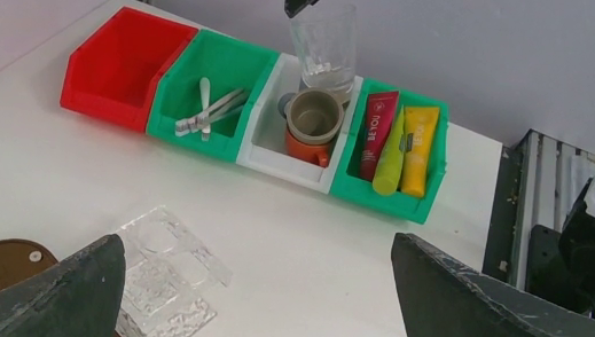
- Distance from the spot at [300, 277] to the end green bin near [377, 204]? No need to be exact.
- roughly 13 centimeters
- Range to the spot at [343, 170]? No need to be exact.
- roughly 60 centimeters
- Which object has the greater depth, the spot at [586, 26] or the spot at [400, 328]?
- the spot at [586, 26]
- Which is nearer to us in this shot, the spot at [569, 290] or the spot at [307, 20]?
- the spot at [569, 290]
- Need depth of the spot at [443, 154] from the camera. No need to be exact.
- roughly 62 centimeters
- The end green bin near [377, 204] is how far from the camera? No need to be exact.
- roughly 60 centimeters
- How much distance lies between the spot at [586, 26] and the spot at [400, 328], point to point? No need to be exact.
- roughly 49 centimeters
